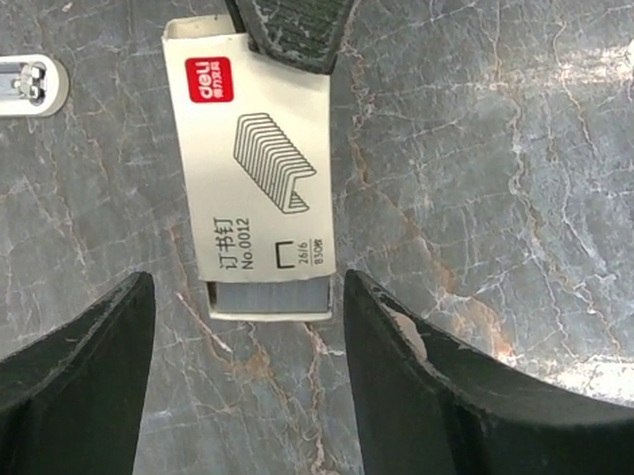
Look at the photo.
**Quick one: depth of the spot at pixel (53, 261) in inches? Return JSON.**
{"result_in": 10}

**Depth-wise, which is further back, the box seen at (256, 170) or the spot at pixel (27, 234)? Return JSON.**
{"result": "spot at pixel (27, 234)"}

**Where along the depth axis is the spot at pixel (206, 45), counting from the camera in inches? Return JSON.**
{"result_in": 4}

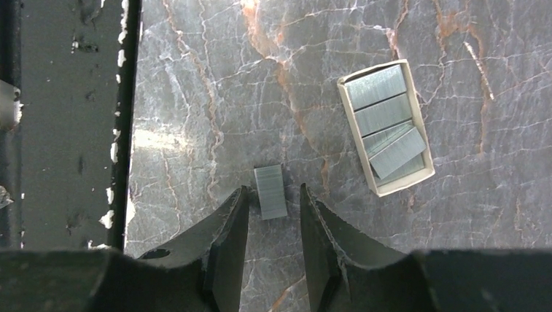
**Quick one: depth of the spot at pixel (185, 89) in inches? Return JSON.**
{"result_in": 5}

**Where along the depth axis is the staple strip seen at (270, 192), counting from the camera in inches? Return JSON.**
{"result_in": 6}

